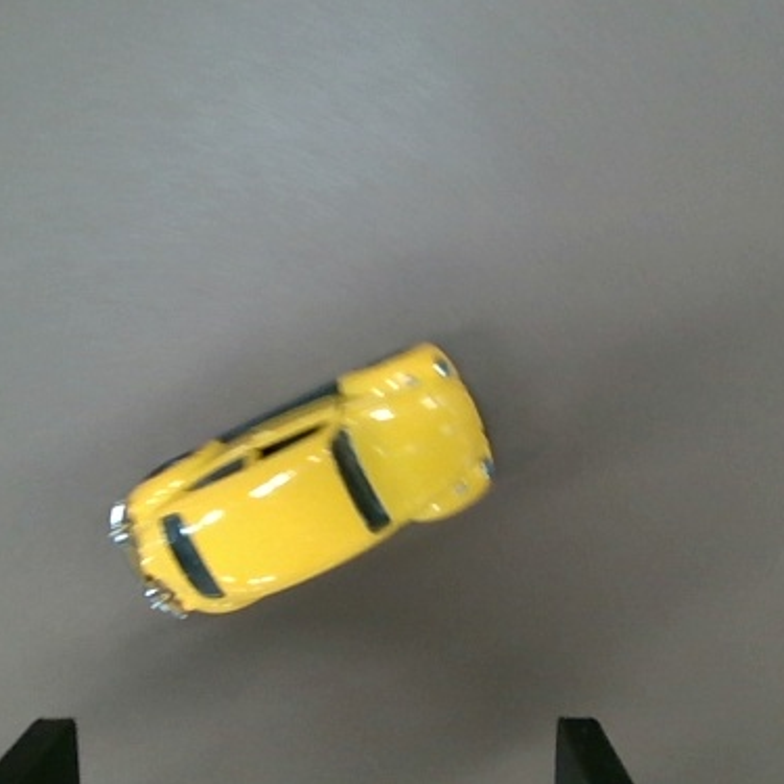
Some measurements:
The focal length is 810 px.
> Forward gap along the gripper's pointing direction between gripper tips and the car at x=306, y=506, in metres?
0.053 metres.
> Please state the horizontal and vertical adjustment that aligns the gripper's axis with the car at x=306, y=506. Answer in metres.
Left by 0.007 metres and up by 0.037 metres.
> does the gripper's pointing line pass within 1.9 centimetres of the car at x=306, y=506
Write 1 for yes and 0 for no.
0
